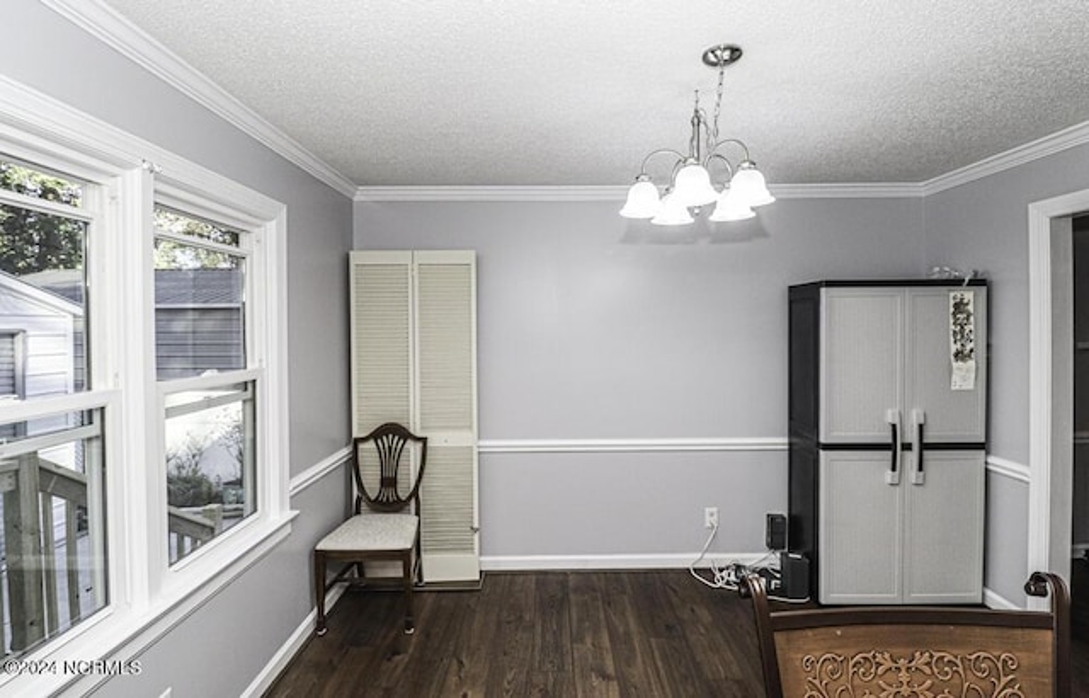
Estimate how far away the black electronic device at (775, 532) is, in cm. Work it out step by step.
Edge pixels: (777, 512), (776, 551)
Physical span ~ 24.6 cm
Span in pixels = sqrt((777 - 776)**2 + (551 - 512)**2) = 39 px
Focal length ~ 580 px
Distance from the camera = focal length * physical span / span in pixels = 580 * 24.6 / 39 = 365.8 cm
